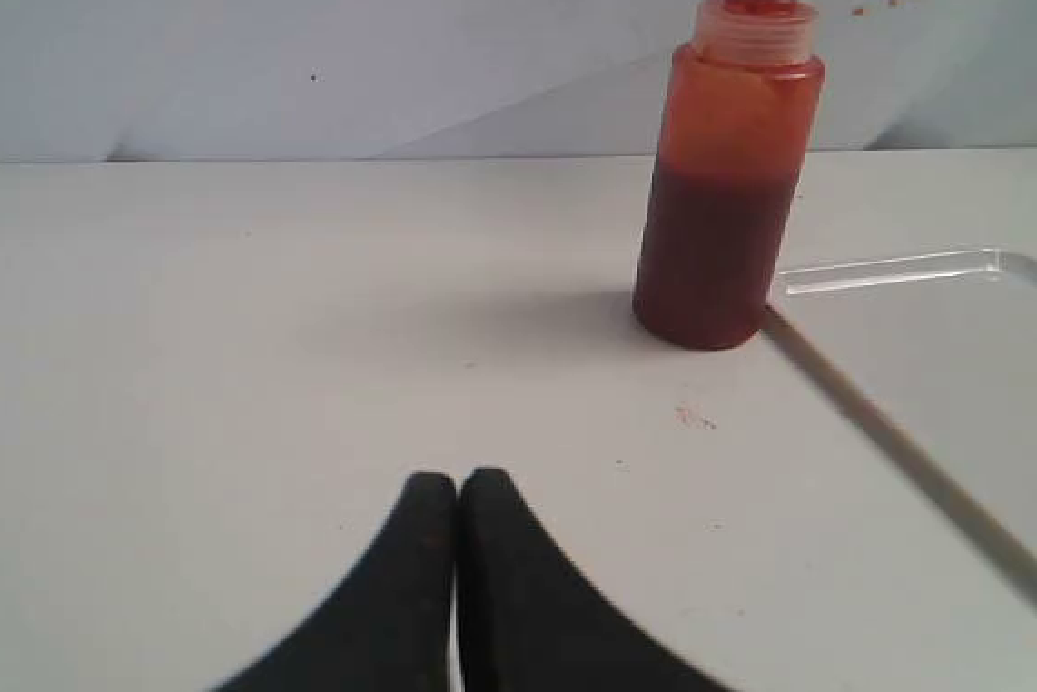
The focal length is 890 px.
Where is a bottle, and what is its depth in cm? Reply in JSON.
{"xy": [749, 73], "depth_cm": 38.2}
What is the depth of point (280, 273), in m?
0.523
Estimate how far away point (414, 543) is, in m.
0.103
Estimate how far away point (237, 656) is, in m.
0.304
